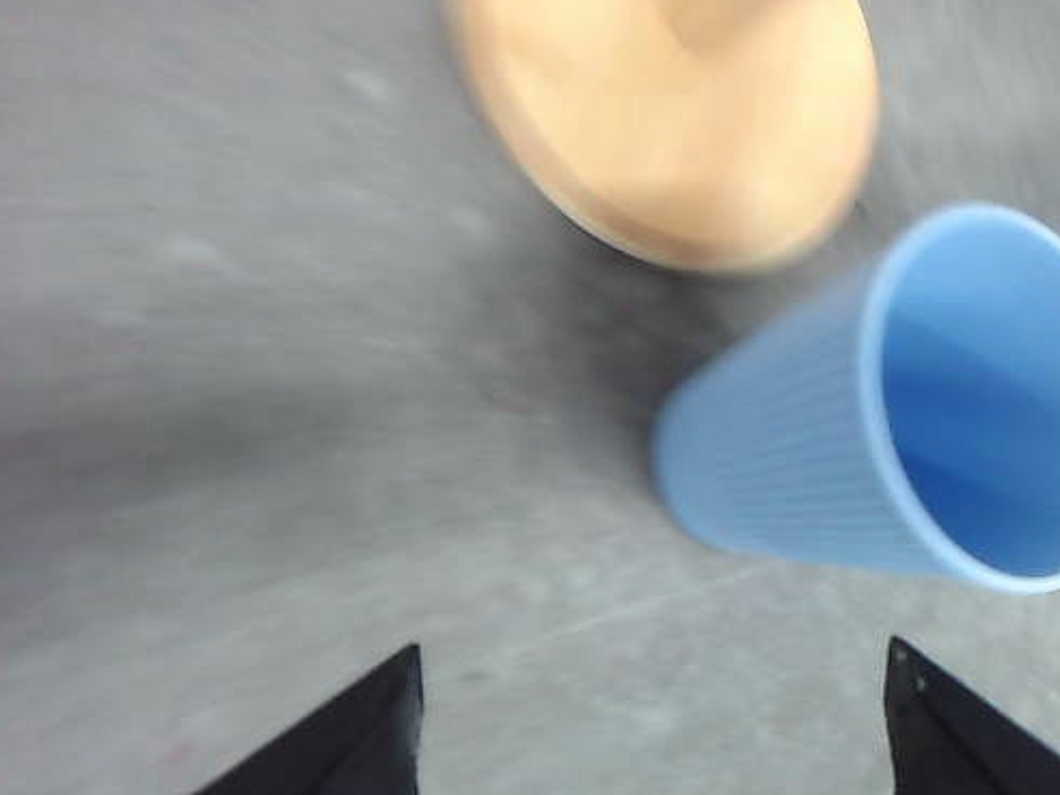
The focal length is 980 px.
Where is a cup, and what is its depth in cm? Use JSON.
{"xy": [935, 418], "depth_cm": 27.6}
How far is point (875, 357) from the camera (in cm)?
19.4
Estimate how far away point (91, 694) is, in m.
0.21
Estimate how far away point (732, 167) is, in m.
0.31
